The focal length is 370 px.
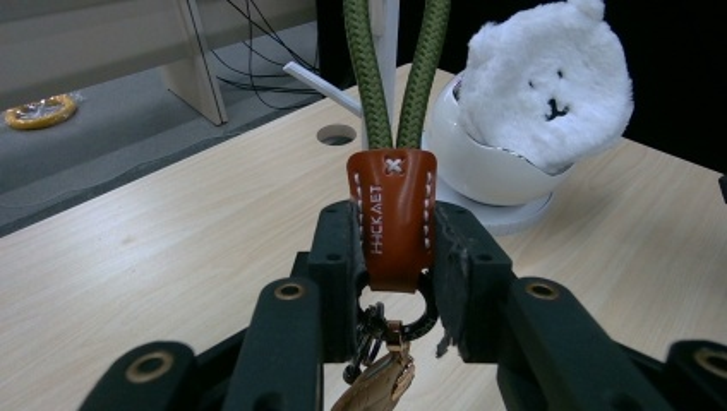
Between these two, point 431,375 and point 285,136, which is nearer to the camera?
point 431,375

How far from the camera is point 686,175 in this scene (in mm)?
401

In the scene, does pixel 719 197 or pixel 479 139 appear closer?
pixel 479 139

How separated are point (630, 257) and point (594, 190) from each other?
8.9 centimetres

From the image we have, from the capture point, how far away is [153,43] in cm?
140.5

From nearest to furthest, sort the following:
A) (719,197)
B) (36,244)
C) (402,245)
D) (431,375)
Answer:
(402,245) → (431,375) → (36,244) → (719,197)

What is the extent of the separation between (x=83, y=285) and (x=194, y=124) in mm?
1628

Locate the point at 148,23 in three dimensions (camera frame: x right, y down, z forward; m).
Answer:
(-0.792, -0.673, 1.358)

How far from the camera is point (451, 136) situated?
302 millimetres

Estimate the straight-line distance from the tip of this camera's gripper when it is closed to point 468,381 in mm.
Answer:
180

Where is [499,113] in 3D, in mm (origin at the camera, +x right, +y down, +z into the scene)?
(104, -70, 283)

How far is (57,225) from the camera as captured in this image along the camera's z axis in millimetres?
350

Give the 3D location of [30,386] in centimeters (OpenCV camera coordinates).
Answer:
(-21.8, 11.8, 24.2)

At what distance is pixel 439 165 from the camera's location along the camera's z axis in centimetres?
32.8

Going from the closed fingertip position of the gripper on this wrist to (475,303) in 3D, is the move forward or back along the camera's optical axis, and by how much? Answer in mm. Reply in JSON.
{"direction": "back", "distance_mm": 39}

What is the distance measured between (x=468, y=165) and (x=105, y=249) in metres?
0.323

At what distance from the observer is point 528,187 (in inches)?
11.62

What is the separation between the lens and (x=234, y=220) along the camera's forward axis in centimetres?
35.5

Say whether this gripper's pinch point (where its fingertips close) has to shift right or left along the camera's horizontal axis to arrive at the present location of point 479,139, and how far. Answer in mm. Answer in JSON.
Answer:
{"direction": "right", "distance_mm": 80}

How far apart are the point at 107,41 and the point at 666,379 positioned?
168.3 centimetres

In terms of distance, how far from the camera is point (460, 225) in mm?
90

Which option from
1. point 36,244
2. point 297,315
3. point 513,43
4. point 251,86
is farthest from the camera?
point 251,86

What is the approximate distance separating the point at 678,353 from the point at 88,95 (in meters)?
2.514

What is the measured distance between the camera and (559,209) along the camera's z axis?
36.3 centimetres

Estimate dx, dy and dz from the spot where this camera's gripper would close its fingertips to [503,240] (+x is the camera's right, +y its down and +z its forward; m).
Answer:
(0.116, 0.024, 0.221)

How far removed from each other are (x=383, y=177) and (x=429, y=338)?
20.4cm

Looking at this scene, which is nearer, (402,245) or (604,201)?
(402,245)
